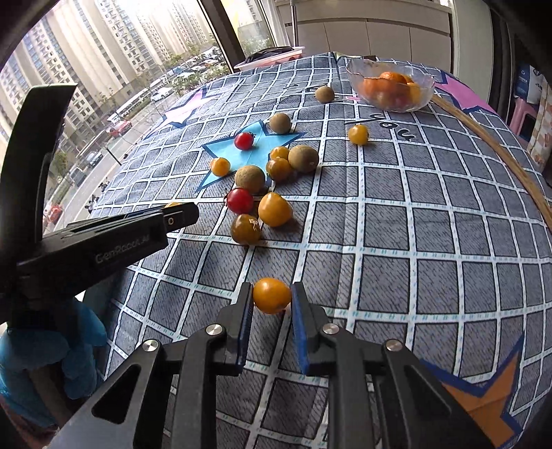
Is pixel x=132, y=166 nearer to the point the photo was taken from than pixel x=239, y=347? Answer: no
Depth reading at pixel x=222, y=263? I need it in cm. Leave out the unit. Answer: 16.0
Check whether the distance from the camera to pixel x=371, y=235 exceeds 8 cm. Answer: yes
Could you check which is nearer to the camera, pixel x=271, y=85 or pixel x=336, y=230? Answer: pixel x=336, y=230
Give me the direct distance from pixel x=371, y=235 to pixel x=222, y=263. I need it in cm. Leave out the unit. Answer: 11.1
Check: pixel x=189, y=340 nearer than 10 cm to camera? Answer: yes
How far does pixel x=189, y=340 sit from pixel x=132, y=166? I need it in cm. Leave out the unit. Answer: 38.0
